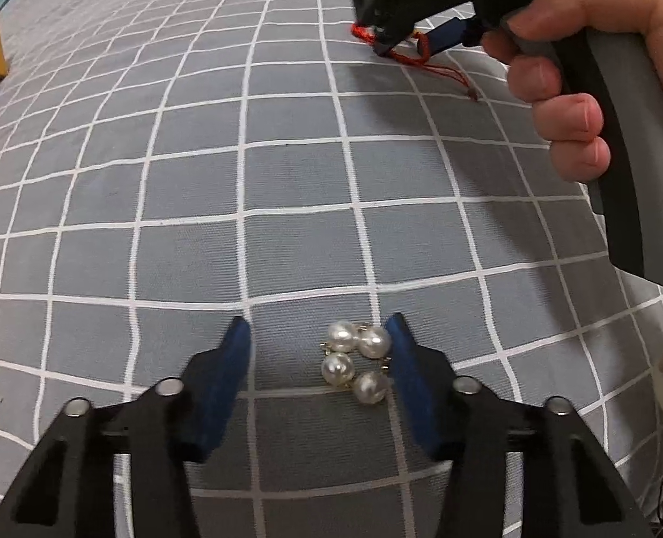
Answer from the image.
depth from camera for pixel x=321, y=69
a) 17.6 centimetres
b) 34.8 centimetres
a
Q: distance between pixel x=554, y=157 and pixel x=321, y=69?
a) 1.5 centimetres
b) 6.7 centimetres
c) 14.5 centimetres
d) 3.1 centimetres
c
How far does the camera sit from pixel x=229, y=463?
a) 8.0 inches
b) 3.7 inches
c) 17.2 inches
b
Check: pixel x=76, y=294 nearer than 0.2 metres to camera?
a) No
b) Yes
b
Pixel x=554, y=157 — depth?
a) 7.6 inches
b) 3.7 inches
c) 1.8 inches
b
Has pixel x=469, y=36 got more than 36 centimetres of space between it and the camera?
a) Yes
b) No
b
